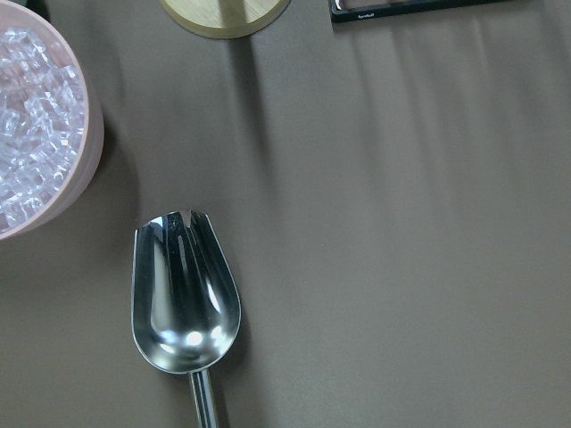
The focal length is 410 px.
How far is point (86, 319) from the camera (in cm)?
40.3
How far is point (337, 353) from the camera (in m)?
0.394
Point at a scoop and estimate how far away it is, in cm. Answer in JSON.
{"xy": [186, 299], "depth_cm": 37.5}
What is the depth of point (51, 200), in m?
0.315
